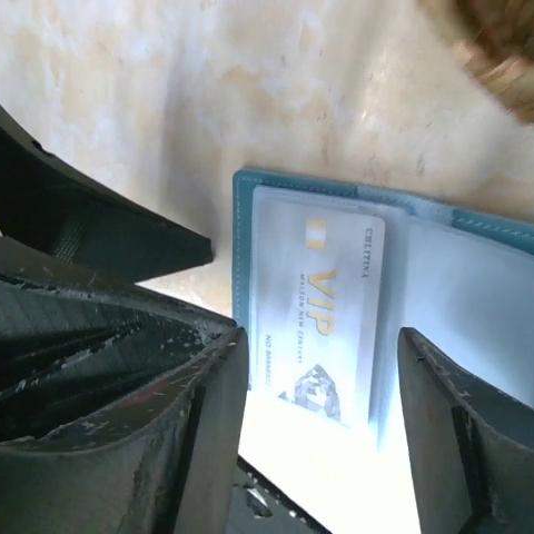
Question: my fingertips and the silver credit card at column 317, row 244: how far apart (mm)? Just the number.
Answer: 44

